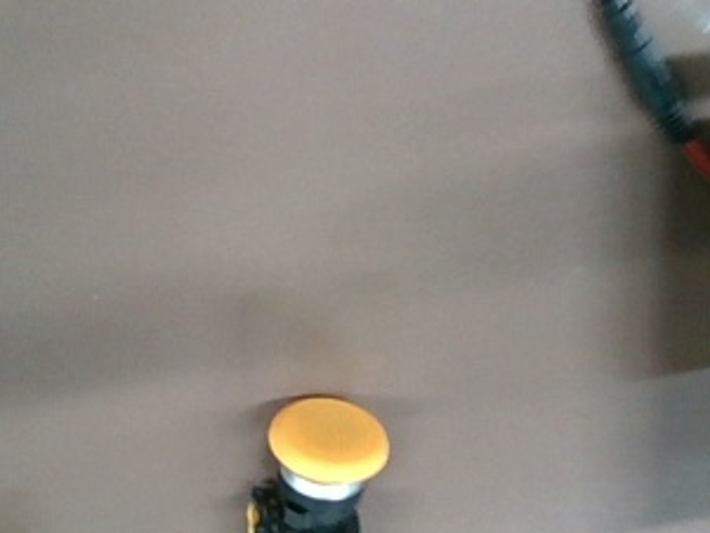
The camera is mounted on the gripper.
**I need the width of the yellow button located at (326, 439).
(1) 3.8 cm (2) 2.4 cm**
(1)

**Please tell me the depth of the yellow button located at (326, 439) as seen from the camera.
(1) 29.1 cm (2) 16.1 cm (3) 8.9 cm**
(1)

